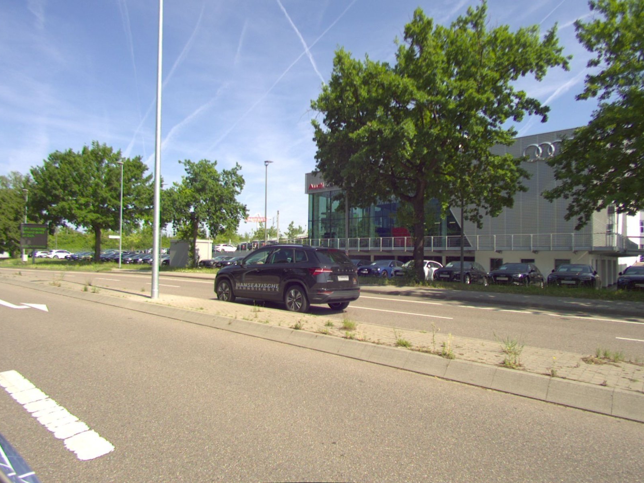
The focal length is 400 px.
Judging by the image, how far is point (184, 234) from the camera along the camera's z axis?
32850 millimetres

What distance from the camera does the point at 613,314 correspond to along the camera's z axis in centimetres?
1127

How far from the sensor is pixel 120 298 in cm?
1019

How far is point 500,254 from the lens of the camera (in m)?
35.0

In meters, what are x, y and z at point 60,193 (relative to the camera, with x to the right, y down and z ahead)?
(-26.69, -4.77, 40.28)

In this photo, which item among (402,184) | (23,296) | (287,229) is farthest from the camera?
(287,229)

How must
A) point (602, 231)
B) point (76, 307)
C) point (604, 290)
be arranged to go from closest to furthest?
point (76, 307) < point (604, 290) < point (602, 231)

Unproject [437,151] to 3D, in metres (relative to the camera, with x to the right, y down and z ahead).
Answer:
(4.95, -3.78, 17.37)

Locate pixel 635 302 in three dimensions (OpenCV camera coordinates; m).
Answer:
(9.69, 1.85, 12.65)

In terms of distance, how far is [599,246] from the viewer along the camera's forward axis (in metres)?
29.0

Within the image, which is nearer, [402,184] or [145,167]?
[402,184]

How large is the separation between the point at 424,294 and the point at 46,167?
42873mm

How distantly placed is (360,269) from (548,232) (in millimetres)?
29917

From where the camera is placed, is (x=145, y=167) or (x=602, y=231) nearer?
(x=602, y=231)

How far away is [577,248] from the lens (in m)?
29.9

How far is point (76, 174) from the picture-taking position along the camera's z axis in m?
40.6

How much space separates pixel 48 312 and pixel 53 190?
3773 cm

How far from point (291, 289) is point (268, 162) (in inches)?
890

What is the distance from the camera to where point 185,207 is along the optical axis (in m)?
30.2

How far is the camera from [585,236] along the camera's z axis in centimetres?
3096

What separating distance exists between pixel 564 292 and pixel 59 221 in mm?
52184

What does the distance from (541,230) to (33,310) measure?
34.1m

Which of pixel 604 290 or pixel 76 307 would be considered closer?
pixel 76 307
